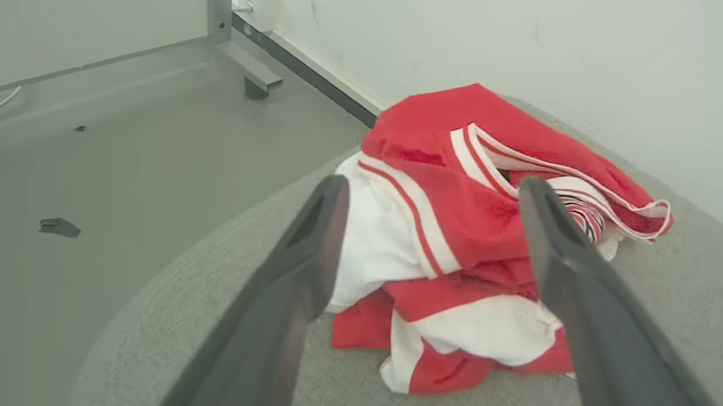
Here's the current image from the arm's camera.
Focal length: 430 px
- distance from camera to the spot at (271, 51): 101.5 centimetres
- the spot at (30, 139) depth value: 71.0 centimetres
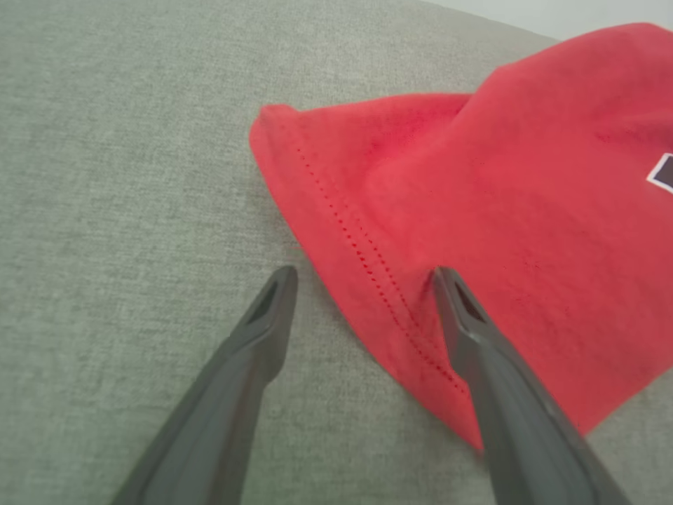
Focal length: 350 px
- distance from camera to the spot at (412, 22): 22.4 centimetres
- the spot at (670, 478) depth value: 10.3 centimetres
